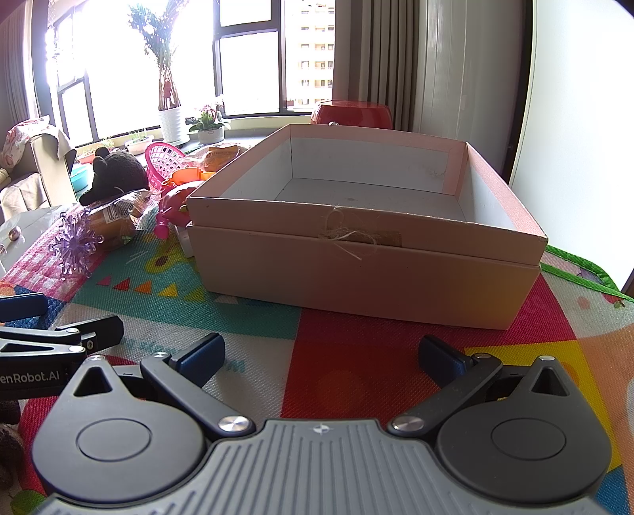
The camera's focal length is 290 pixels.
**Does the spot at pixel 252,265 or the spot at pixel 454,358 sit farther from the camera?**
The spot at pixel 252,265

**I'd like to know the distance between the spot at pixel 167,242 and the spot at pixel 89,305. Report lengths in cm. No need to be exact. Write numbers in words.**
Nine centimetres

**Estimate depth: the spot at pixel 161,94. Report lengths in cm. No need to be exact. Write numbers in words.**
Two hundred nineteen centimetres

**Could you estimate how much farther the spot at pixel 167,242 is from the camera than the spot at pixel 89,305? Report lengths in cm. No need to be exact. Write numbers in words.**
Six centimetres

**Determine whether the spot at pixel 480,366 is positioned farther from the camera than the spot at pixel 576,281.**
No

